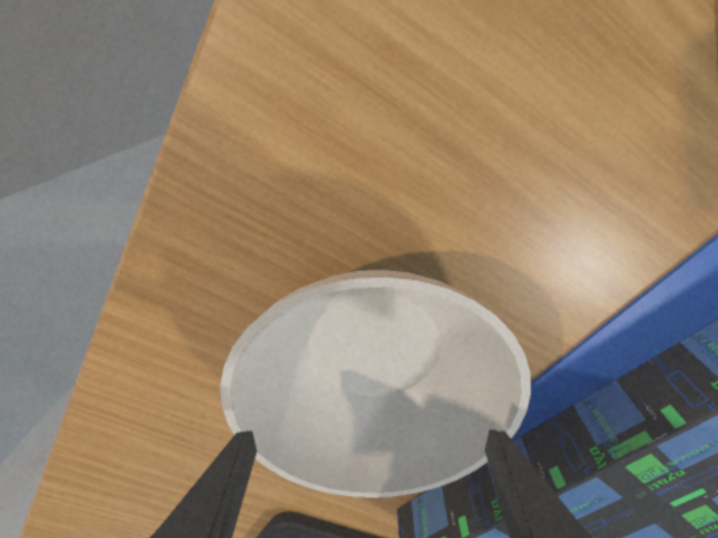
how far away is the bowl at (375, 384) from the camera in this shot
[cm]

Close to 16.5 cm.

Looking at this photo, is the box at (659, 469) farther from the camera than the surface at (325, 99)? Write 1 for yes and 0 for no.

1

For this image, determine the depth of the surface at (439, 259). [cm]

13.9 cm.

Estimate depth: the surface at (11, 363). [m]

The surface at (11, 363) sits about 1.445 m away.

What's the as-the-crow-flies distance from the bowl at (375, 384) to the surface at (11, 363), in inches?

Close to 71.3 in.

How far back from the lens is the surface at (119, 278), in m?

It's roughly 0.146 m from the lens.

